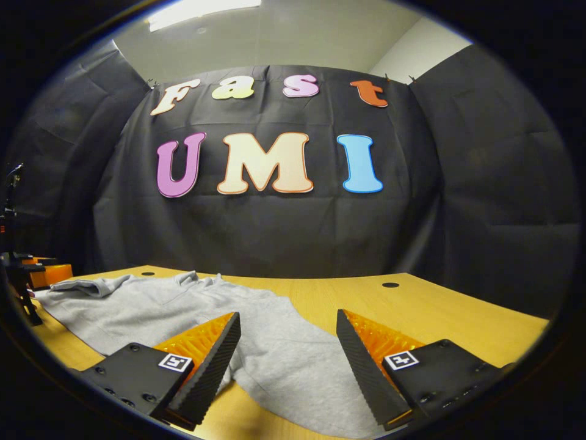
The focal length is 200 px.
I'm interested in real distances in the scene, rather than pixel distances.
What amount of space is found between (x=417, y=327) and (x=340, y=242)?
472 mm

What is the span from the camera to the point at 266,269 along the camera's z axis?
70.9 centimetres

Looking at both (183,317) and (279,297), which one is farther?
(279,297)

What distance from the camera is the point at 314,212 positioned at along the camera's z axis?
71.3cm

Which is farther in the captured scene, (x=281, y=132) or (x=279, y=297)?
(x=281, y=132)

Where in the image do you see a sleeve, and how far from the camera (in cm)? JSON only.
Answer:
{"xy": [295, 367], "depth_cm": 18.1}

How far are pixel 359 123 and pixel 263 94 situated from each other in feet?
1.657

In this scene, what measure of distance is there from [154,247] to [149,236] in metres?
0.062

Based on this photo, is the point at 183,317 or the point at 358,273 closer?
the point at 183,317

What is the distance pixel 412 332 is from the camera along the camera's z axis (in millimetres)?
230

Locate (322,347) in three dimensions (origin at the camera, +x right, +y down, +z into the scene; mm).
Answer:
(45, 213, 228)

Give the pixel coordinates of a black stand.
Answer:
(11, 244)

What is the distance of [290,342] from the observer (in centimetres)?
24.5

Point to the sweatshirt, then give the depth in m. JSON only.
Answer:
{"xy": [155, 308], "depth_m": 0.267}

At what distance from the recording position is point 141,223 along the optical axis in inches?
28.95

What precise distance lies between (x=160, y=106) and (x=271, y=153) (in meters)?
0.907

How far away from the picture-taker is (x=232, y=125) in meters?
0.768

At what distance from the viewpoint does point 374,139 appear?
731 mm

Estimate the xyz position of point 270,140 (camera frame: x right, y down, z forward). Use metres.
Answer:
(-0.093, -0.380, 0.761)

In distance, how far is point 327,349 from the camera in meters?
0.221
